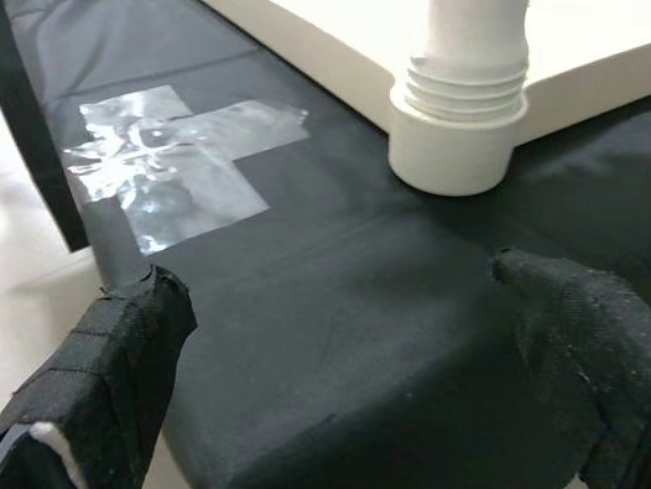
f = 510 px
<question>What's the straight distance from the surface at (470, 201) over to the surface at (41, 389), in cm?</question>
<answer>roughly 19.4 cm</answer>
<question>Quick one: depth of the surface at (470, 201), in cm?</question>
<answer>roughly 22.5 cm</answer>
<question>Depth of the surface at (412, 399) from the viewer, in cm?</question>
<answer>roughly 16.5 cm</answer>
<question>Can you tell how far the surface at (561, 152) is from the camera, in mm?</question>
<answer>roughly 253 mm</answer>
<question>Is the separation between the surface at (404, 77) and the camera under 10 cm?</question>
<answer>no</answer>
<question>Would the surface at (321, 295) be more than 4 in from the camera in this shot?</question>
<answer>yes</answer>
